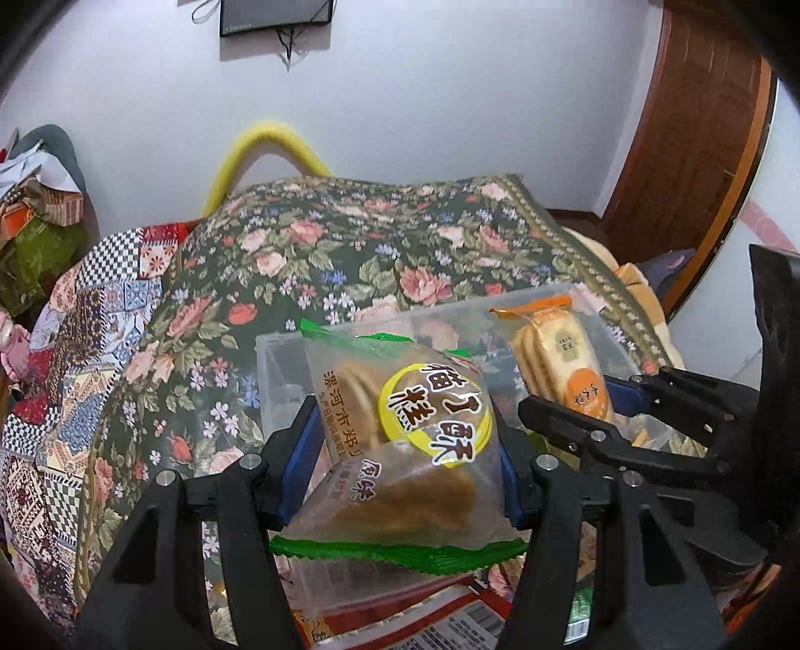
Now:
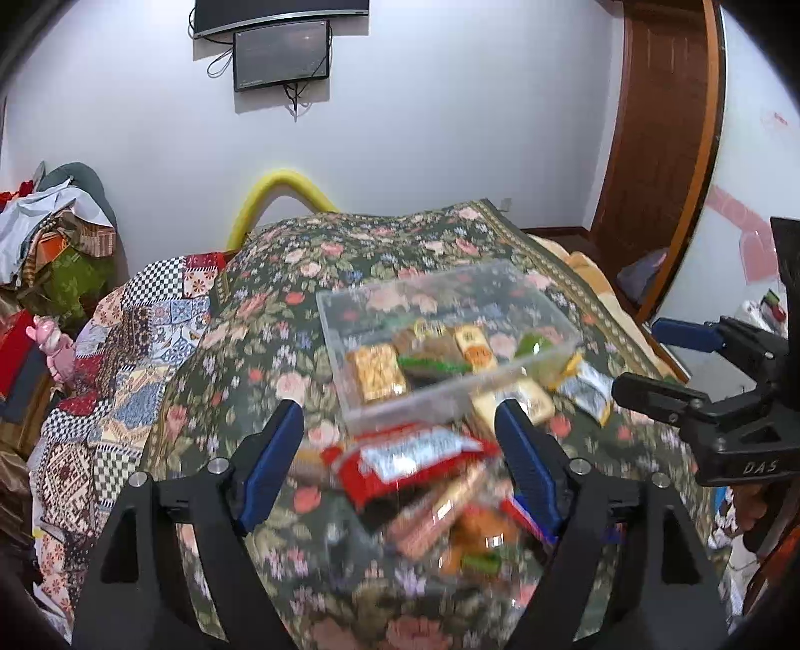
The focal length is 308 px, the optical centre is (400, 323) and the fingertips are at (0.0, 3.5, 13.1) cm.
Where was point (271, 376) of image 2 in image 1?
[201, 452]
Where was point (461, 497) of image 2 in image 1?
out of view
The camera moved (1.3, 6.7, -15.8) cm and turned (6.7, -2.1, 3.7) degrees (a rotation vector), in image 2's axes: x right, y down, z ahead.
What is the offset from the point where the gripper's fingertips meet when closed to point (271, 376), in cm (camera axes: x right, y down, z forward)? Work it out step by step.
In image 1: (201, 452)
Lens distortion: too large to triangulate
Estimated depth ≈ 33.5 cm
Right of the camera ≈ -15.2 cm
Down from the camera ≈ 6.2 cm
From the fingertips = (right, down, depth) - fingertips = (-15.2, 6.2, 33.5) - (0.0, 3.5, 13.1) = (-15.2, 2.7, 20.4) cm
Between the fingers? no
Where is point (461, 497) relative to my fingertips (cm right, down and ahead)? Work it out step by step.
In image 1: out of view, so can't triangulate
Estimated depth ≈ 20.4 cm
Right of the camera ≈ 4.6 cm
Down from the camera ≈ 13.3 cm
From the fingertips = (right, down, depth) - fingertips = (4.6, 13.3, 20.4) - (0.0, 3.5, 13.1) = (4.6, 9.8, 7.3) cm
Between the fingers? no
